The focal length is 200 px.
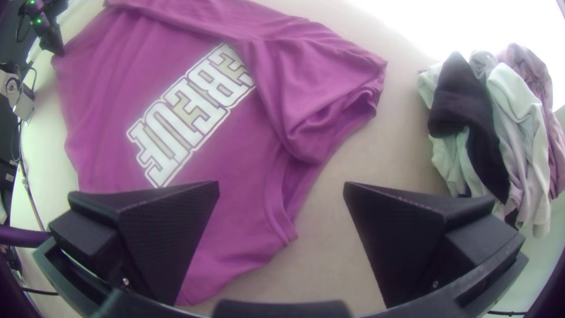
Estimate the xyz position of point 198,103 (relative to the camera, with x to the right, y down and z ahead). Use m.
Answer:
(-0.101, -0.037, 0.225)

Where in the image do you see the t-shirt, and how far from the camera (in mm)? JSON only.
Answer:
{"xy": [236, 235], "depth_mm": 178}

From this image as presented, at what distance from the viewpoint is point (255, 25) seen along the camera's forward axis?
27.9 cm

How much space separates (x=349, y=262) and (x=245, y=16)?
14.88 inches

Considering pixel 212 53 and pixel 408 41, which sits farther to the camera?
pixel 408 41

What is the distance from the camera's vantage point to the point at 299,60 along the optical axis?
0.238m

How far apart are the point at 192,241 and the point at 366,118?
0.765 ft

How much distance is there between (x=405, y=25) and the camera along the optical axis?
36.5cm

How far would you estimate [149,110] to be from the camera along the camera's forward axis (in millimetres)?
214

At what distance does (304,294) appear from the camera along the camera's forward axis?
16.5 cm

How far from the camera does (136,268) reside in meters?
0.040

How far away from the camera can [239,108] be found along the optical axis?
22.8 cm

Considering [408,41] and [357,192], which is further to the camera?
[408,41]

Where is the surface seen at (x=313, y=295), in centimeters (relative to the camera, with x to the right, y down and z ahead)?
(3.3, 17.3, 16.4)

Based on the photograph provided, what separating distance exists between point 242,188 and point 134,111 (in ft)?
0.575

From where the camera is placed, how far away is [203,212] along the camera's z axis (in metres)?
0.088

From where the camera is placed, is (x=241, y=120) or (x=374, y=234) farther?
(x=241, y=120)

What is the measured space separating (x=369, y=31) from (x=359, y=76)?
141 millimetres
